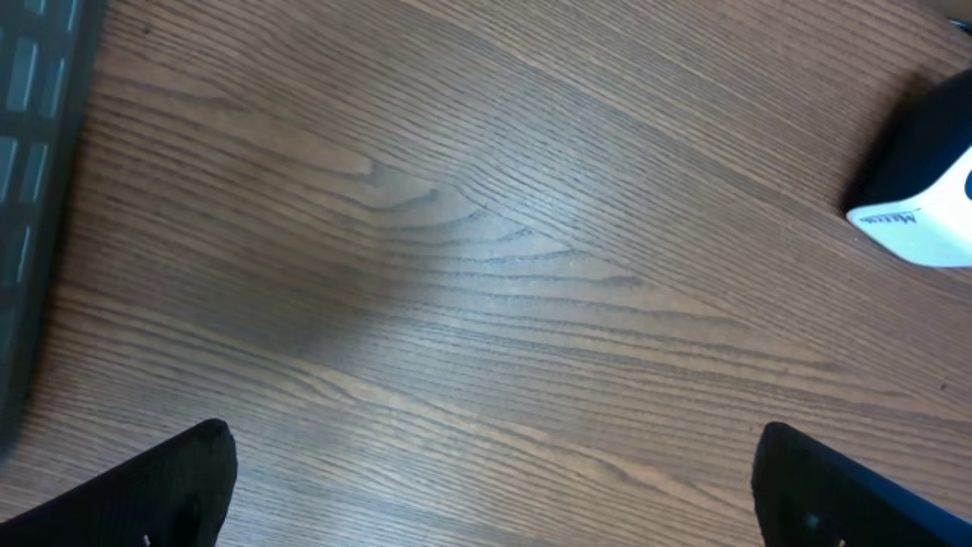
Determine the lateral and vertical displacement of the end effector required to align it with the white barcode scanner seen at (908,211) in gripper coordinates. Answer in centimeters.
26.7 centimeters to the right; 2.8 centimeters down
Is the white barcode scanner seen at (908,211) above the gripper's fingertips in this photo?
yes
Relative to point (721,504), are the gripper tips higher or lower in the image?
higher
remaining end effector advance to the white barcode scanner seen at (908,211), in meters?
0.225 meters
